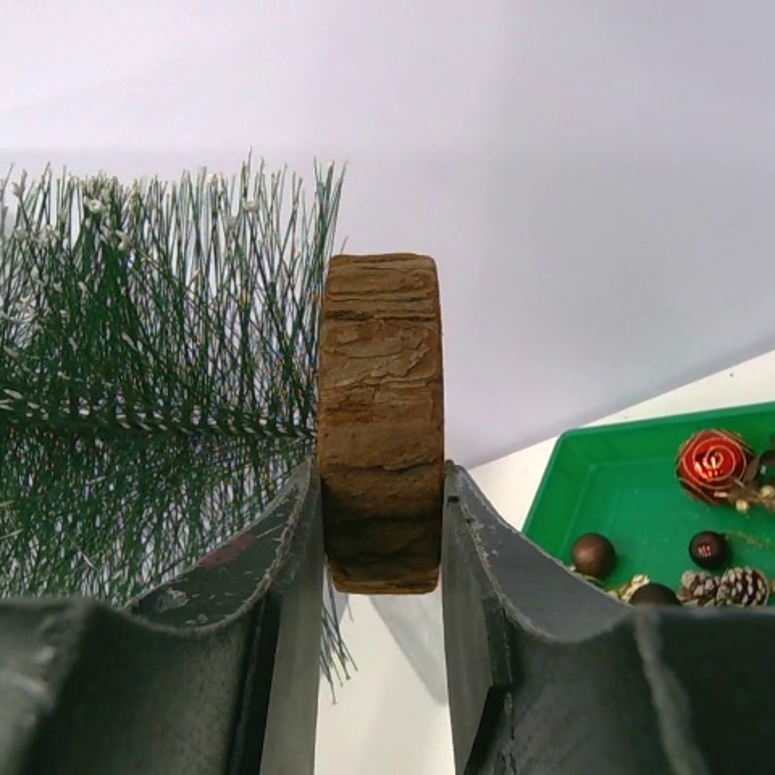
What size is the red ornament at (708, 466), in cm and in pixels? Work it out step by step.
Actual size ≈ 7.0 cm
Edges: (690, 492), (732, 433)
Size in the image = √((732 - 690)² + (492 - 433)²) = 72 px
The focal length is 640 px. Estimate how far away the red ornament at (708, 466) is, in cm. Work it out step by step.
Depth = focal length × actual size / size in the image = 640 × 7.0 / 72 = 62.2 cm
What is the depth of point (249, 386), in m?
0.169
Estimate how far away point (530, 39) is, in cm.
58.3
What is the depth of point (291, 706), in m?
0.077
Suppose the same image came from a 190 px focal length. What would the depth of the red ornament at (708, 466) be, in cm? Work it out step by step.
Depth = focal length × actual size / size in the image = 190 × 7.0 / 72 = 18.5 cm
